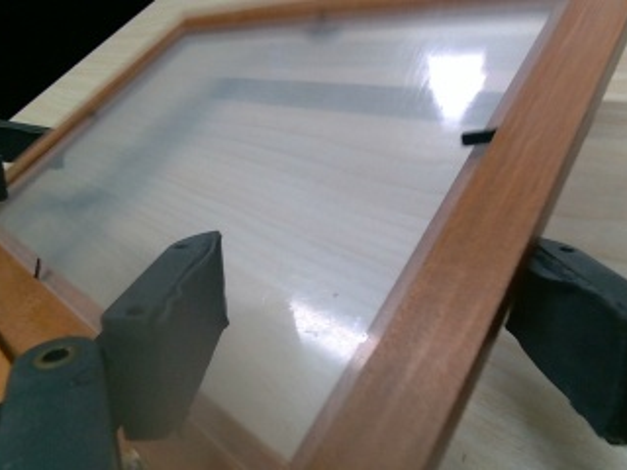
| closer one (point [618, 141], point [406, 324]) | Point [406, 324]. |
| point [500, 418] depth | 11 cm. |
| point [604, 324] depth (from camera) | 7 cm. |
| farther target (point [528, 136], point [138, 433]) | Point [528, 136]. |
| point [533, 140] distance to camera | 9 cm. |
